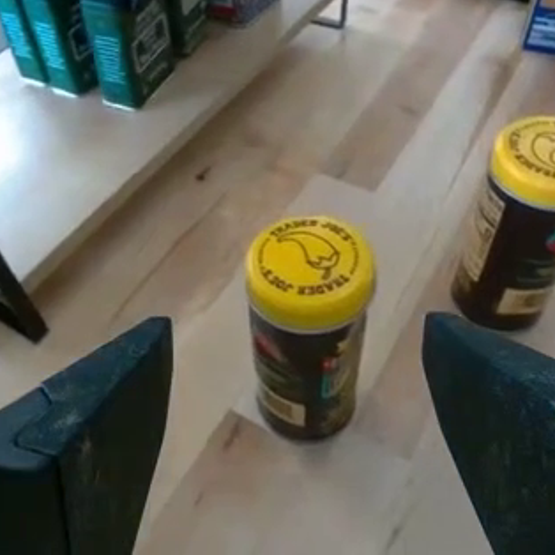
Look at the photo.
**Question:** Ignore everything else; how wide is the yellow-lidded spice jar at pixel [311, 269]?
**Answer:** Around 4 centimeters.

